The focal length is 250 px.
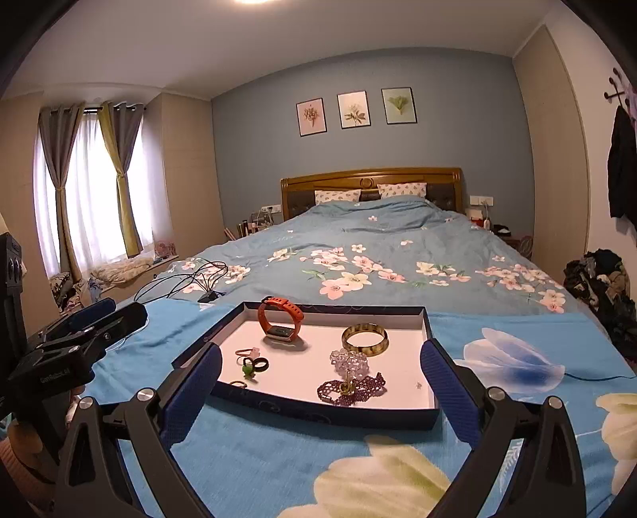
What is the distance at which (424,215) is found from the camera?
64.88 inches

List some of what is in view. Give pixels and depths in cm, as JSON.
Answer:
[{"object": "blue blanket", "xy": [255, 450], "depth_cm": 17.3}, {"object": "tray", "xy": [319, 414], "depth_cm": 19.6}]

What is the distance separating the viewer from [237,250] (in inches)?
51.84

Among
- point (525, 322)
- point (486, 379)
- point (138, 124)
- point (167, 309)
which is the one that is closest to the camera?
point (486, 379)

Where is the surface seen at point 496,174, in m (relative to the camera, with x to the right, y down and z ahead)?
(1.682, -0.969, 1.736)

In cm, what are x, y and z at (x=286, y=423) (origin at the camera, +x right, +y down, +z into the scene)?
(-3.2, 14.2, 20.4)

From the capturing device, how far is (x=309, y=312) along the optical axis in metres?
0.38

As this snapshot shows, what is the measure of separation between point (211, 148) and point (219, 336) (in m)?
3.05

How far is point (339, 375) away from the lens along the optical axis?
26.4cm

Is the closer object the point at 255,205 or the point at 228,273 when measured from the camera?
the point at 228,273

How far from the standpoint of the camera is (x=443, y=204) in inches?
75.61

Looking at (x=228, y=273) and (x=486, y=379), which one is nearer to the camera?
(x=486, y=379)

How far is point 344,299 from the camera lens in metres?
0.58

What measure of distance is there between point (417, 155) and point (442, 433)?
2344 mm

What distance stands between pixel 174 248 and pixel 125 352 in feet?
7.72

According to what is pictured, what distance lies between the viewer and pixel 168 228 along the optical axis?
2221mm

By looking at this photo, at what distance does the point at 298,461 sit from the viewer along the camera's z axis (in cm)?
16.2

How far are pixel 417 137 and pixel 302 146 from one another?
1165 millimetres
